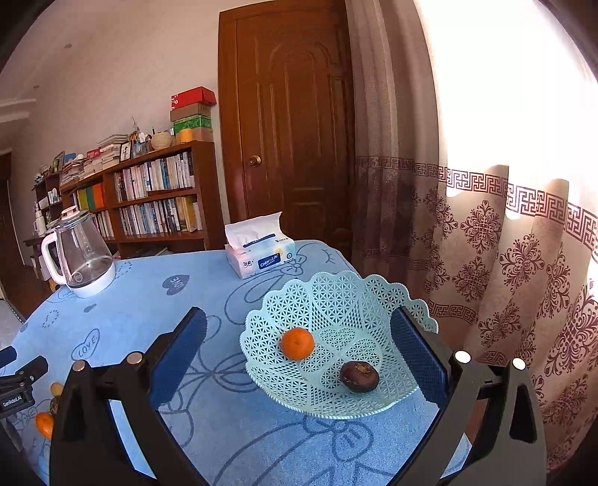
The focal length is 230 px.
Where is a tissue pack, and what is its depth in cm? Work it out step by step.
Location: (258, 247)
Edges: (250, 219), (267, 270)
Size in the image = sqrt((267 - 250)**2 + (270 - 219)**2) = 54 px
Real size ~ 11.0 cm
Depth = focal length * real size / size in the image = 230 * 11.0 / 54 = 46.9 cm
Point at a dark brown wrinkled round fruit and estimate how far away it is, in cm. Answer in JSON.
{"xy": [360, 377], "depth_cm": 19.5}
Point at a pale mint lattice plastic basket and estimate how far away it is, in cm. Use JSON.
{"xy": [345, 309], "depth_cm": 31.6}
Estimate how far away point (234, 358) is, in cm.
26.1
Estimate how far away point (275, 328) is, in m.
0.281
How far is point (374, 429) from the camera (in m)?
0.159
